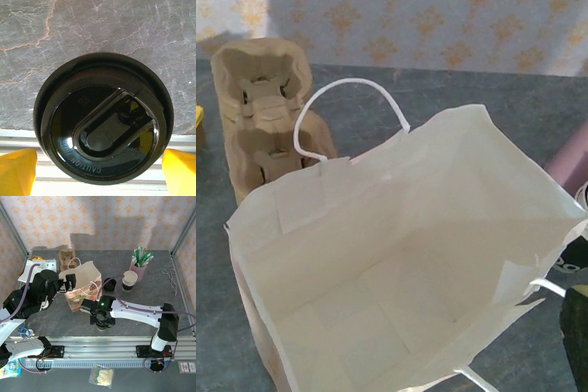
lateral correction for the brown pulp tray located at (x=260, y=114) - left 109 millimeters
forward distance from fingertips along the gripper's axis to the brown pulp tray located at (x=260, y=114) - 333 millimeters
